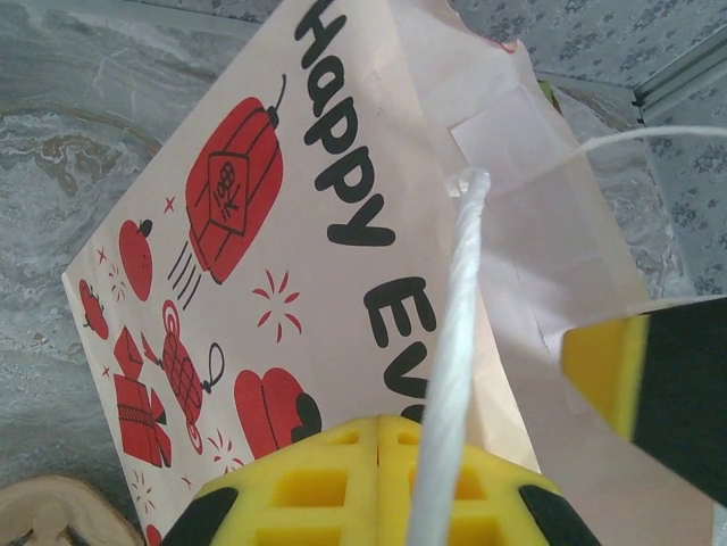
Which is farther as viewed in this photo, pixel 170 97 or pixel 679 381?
pixel 170 97

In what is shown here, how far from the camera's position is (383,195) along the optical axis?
10.6cm

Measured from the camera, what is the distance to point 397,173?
0.10 metres

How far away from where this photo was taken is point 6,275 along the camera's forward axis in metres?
0.30

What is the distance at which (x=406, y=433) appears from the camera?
81 millimetres

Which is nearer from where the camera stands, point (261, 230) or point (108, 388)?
point (261, 230)

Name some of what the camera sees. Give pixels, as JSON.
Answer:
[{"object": "white handle cord", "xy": [454, 341]}]

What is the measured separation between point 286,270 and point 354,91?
0.05 meters

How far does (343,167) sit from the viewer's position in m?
0.11

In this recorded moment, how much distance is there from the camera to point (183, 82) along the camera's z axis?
1.255 ft

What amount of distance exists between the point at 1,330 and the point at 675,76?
83.2cm

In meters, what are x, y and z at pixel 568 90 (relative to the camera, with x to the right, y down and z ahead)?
(0.269, -0.246, 0.595)

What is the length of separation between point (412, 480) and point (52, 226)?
346mm

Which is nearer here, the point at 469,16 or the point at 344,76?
the point at 344,76

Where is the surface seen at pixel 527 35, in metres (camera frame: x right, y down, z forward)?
(0.190, -0.285, 0.530)

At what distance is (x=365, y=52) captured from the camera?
110 millimetres

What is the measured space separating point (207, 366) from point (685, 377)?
14.7cm

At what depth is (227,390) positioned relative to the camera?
0.15 m
